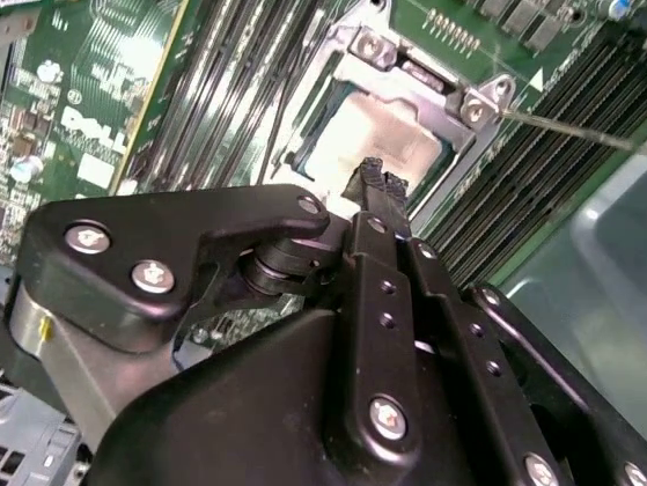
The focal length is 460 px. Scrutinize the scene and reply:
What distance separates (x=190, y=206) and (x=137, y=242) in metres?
0.017

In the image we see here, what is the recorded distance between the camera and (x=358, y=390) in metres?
0.065

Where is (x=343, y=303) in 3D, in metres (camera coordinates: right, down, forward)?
(0.004, 0.012, 0.090)

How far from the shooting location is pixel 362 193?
144 mm

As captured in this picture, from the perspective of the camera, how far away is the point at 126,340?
0.070m

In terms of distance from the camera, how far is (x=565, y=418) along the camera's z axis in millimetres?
93

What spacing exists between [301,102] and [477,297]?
9.9 centimetres

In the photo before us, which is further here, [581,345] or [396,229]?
[581,345]

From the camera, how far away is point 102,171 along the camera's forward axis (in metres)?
0.195

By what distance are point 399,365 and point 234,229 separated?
1.64 inches

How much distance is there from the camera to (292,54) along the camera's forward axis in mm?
162

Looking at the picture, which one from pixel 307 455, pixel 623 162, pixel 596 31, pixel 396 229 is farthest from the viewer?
pixel 623 162

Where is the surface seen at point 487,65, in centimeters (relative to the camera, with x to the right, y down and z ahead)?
(6.0, -6.5, 16.3)

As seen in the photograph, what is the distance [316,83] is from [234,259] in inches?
3.68

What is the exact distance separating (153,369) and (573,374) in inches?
3.44

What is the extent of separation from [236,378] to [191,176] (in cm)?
13.8

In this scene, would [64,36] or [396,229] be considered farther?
[64,36]

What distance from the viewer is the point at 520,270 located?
8.32 inches

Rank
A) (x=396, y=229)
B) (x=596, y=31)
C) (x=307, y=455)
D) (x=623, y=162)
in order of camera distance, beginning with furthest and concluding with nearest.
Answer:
(x=623, y=162) → (x=596, y=31) → (x=396, y=229) → (x=307, y=455)

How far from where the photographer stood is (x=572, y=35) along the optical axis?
0.156m

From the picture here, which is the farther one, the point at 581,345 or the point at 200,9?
the point at 581,345

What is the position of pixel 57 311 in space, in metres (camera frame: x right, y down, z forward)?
(-0.041, 0.010, 0.071)

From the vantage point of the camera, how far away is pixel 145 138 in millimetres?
163
